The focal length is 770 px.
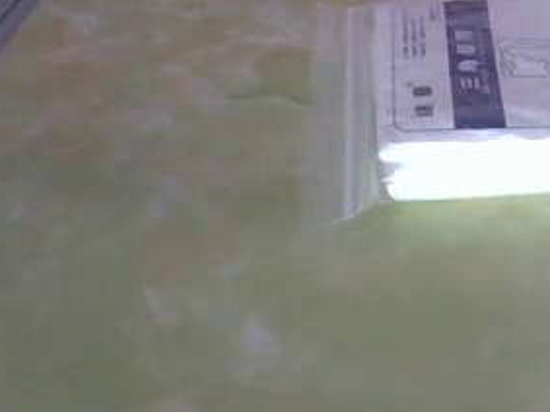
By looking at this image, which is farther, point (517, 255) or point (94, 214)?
point (94, 214)

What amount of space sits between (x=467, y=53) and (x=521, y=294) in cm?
7.1

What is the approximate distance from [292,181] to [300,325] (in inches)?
1.93

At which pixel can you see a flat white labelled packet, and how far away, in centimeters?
(549, 94), 19.6 centimeters

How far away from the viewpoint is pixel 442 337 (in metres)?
0.186

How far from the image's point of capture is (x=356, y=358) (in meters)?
0.187

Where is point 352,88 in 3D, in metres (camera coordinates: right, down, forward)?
(0.025, -0.038, 0.242)

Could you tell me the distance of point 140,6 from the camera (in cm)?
30.3

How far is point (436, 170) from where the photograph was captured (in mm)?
198

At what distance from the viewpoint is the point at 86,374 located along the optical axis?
20.1 centimetres

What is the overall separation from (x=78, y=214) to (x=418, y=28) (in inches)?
4.54

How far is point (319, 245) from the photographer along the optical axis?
211mm

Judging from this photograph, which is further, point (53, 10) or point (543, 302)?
point (53, 10)

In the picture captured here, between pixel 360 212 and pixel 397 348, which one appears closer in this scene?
pixel 397 348

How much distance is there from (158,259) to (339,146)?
62 mm

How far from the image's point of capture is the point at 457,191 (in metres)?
0.203

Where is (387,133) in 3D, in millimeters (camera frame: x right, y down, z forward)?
(30, -19, 198)

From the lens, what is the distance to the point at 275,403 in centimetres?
18.5
